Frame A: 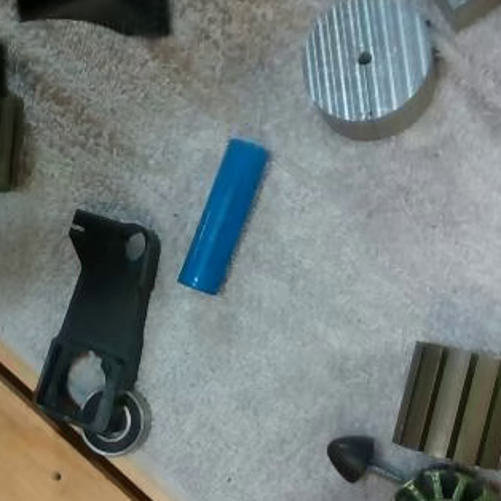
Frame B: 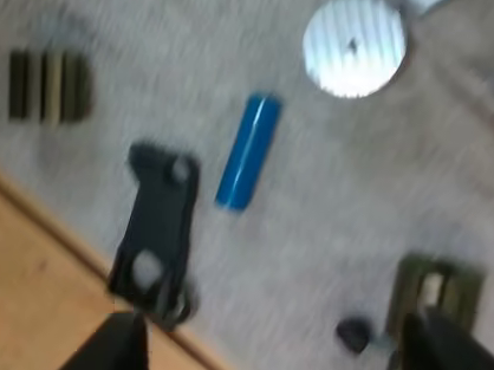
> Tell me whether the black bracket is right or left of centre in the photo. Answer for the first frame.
left
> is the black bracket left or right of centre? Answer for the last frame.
left
